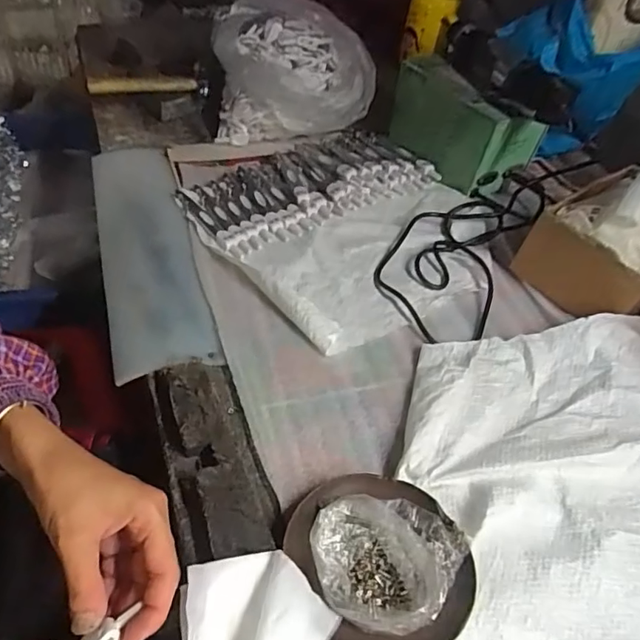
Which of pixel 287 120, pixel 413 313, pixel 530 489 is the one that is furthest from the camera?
pixel 287 120

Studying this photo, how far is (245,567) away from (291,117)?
53.1 cm

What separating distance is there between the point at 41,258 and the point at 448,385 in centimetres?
56.8

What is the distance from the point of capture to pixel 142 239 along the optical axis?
1.703ft

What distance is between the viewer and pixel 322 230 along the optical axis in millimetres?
574

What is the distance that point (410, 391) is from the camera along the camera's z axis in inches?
17.47

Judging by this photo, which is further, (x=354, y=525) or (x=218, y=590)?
(x=354, y=525)

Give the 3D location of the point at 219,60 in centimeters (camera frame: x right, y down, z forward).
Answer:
(-13.2, -32.3, 69.3)

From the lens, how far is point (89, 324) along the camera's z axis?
1.978ft

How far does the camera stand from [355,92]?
67.8 centimetres

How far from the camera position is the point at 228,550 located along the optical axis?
315 millimetres

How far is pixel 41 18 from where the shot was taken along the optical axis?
3.744ft

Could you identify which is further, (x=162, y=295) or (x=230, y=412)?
(x=162, y=295)

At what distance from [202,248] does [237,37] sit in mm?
344

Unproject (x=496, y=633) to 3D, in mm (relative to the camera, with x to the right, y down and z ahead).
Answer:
(106, 191, 315)

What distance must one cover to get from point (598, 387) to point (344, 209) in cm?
30.3

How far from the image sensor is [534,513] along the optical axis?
1.234 feet

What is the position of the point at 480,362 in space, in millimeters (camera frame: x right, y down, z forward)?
(133, 39, 465)

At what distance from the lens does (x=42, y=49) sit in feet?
3.85

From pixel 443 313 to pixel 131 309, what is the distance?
0.941 ft

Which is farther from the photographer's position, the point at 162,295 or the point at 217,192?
the point at 217,192

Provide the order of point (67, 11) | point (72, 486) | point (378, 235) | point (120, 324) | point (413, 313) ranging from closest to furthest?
point (72, 486) < point (120, 324) < point (413, 313) < point (378, 235) < point (67, 11)

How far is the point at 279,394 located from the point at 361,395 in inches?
2.65
